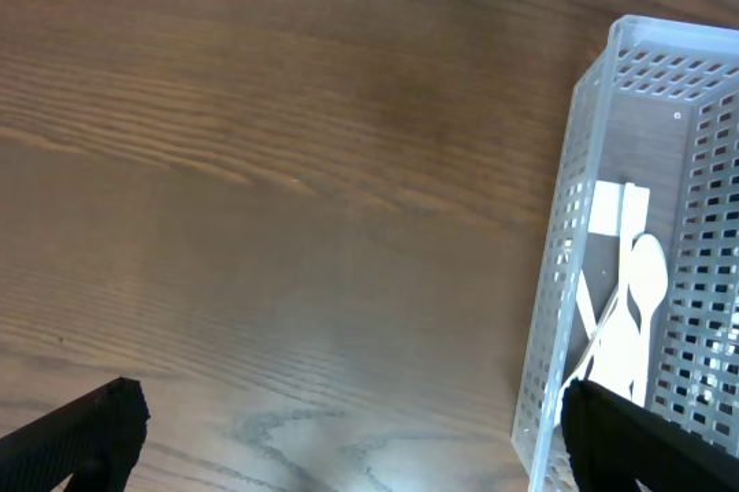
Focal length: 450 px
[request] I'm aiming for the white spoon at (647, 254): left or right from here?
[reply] Easy: right.
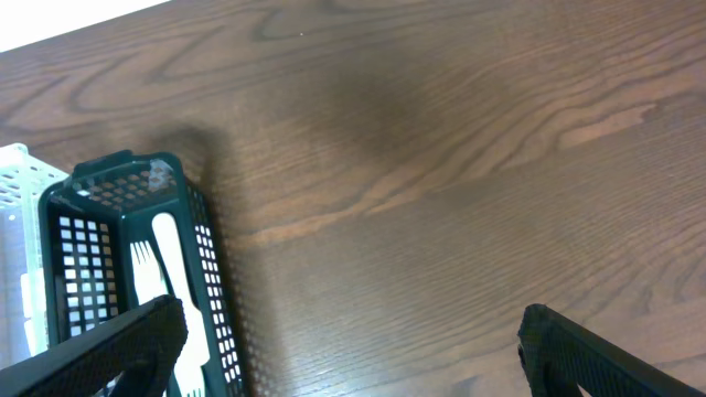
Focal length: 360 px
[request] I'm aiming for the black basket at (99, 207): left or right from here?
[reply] Easy: left.
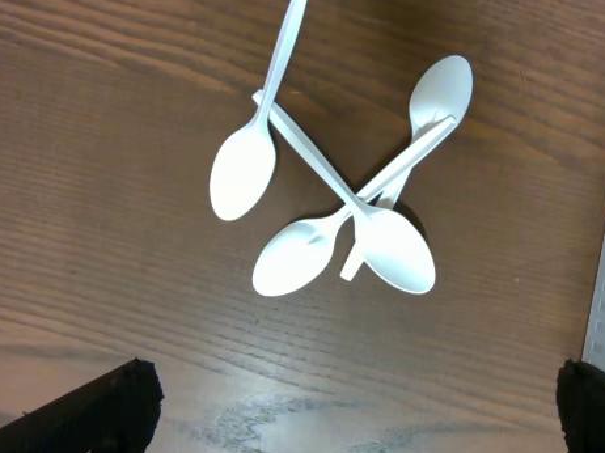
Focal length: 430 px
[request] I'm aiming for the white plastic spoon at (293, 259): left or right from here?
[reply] Easy: left.
